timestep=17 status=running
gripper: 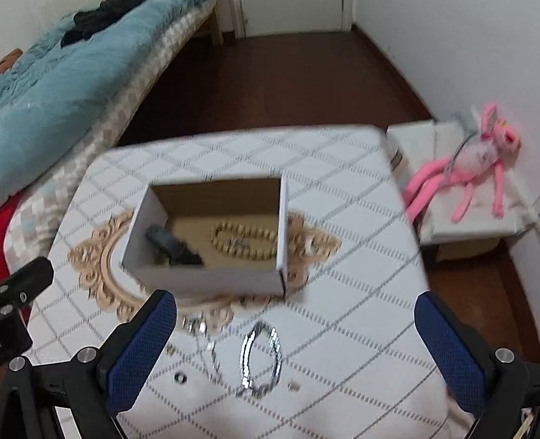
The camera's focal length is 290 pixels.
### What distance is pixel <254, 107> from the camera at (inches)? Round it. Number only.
53

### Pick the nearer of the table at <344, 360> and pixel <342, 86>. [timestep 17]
table at <344, 360>

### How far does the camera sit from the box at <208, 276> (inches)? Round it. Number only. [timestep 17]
11

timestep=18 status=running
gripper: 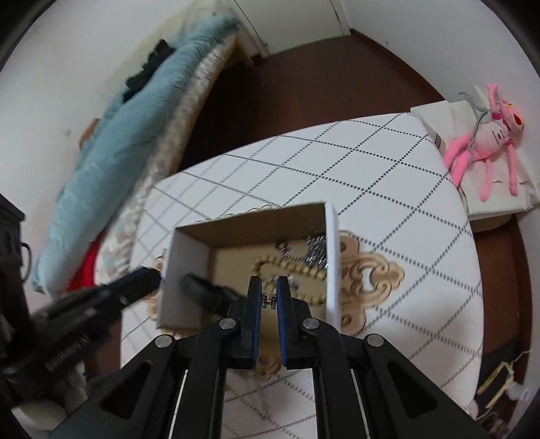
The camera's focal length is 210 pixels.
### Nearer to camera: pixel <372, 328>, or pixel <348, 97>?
pixel <372, 328>

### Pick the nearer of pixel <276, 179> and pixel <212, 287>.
pixel <212, 287>

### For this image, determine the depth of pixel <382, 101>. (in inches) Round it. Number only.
32

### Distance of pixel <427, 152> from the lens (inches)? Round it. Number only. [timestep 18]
8

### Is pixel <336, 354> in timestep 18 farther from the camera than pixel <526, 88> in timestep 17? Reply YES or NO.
NO

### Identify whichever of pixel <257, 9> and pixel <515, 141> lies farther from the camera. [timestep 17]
pixel <257, 9>

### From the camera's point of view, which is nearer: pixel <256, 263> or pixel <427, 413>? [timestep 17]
pixel <427, 413>

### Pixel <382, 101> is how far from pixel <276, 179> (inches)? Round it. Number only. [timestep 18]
39

